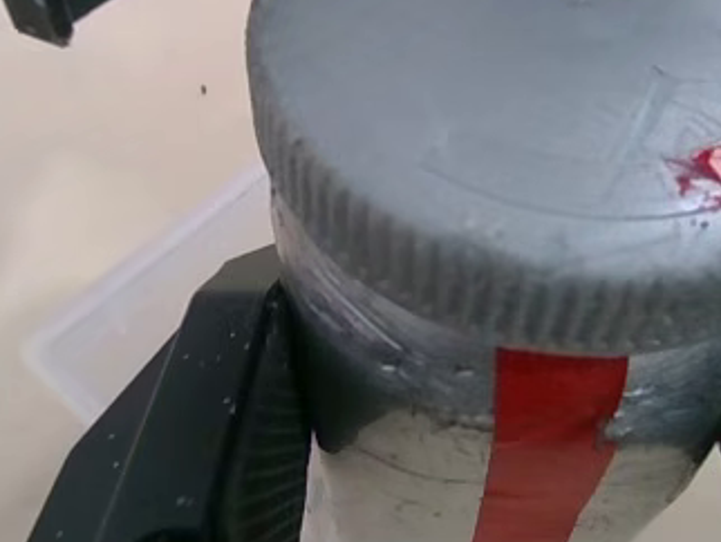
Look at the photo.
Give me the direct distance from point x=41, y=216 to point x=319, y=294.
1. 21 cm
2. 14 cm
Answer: 1
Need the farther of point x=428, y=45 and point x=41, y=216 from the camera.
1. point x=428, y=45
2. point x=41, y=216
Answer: 2
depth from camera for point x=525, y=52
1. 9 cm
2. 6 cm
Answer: 2
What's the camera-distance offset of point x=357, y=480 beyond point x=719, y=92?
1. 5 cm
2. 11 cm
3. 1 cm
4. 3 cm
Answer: 4
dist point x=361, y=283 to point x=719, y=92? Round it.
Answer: 3 cm.
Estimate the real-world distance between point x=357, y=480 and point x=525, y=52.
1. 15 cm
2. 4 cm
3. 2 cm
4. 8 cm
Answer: 2
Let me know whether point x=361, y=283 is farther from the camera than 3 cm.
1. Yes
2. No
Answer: 1
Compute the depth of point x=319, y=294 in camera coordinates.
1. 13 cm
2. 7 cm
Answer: 2
